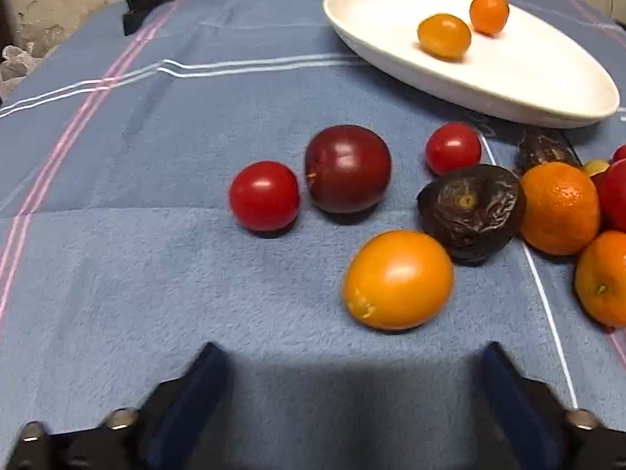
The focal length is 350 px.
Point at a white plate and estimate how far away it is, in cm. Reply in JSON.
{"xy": [529, 74], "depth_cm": 24.9}
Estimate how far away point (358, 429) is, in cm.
11.1
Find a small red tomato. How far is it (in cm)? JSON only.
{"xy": [265, 188], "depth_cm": 13.5}
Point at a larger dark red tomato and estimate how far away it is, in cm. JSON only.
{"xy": [348, 162], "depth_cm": 13.7}
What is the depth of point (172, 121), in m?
0.19
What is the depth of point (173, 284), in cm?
13.5
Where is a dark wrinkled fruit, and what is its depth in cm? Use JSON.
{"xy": [471, 209], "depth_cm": 13.6}
